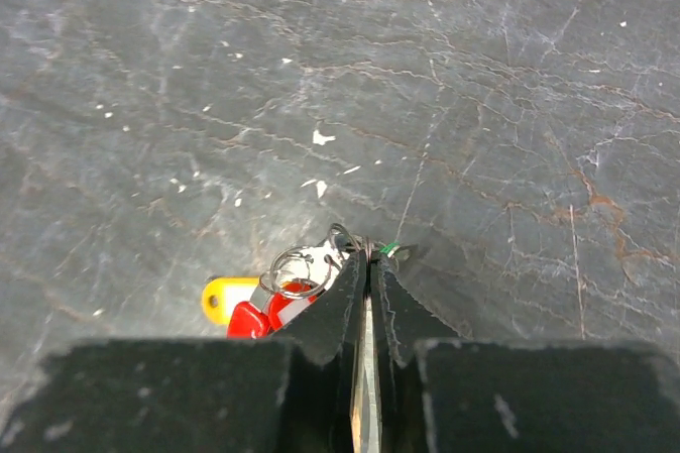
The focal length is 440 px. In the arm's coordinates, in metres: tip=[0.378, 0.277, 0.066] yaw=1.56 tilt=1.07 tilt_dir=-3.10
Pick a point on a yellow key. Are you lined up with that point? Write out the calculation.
Yellow key: pixel (224, 297)
Going straight down, the gripper lands at: (381, 269)
Offset right in the image ≈ -0.074 m
Offset up in the image ≈ -0.013 m
Image right, in the arm's axes = (cos(yaw), sin(yaw)) = (cos(1.56), sin(1.56)) = (0.011, 1.000)
Image up, in the arm's axes = (-sin(yaw), cos(yaw)) = (-1.000, 0.011)
Move = offset right × image right + offset up × image up = -0.074 × (0.011, 1.000) + (-0.013) × (-1.000, 0.011) = (0.012, -0.074) m
Goal = tip + move = (0.378, 0.277) + (0.012, -0.074) = (0.390, 0.203) m
Distance to move = √(0.012² + (-0.074)²) = 0.075 m
Lined up (within 0.02 m)? 0.075 ≥ 0.02, so no
